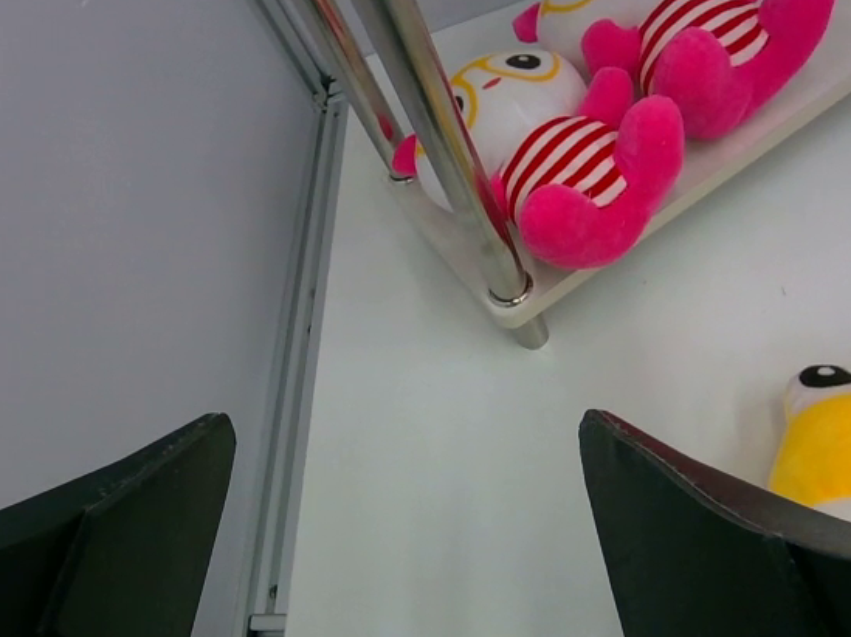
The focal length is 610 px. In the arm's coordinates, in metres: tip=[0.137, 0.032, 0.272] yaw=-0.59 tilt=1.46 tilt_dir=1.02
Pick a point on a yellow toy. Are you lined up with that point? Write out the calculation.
Yellow toy: at (831, 465)
Going straight down, the gripper lands at: (578, 610)
Offset right in the picture ≈ 0.132 m
Offset up in the picture ≈ 0.043 m
Picture right, in the arm's axes = (cos(yaw), sin(yaw)) = (cos(-0.59), sin(-0.59)) = (0.831, -0.556)
Picture up, in the arm's axes = (-sin(yaw), cos(yaw)) = (0.556, 0.831)
Move = offset right × picture right + offset up × picture up = 0.132 × (0.831, -0.556) + 0.043 × (0.556, 0.831) = (0.134, -0.038) m
Goal = tip + move = (0.137, 0.032) + (0.134, -0.038) = (0.271, -0.006) m
Distance to move = √(0.134² + (-0.038)²) = 0.139 m
Lined up (within 0.02 m)? 0.139 ≥ 0.02, so no
